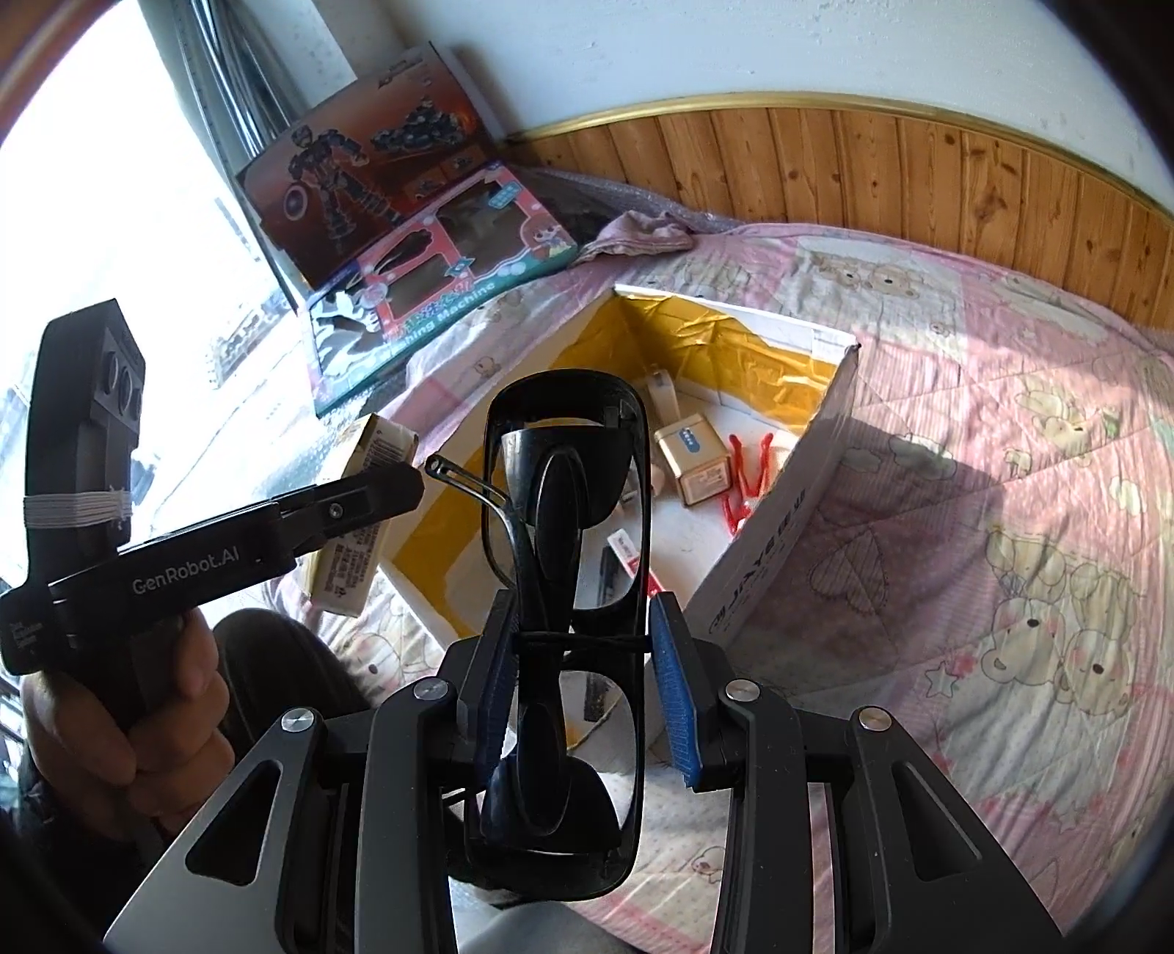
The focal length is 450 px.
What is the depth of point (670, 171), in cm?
60.1
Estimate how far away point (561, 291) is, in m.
0.618
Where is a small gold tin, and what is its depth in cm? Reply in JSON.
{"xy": [690, 445], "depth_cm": 33.8}
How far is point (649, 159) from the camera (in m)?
0.602
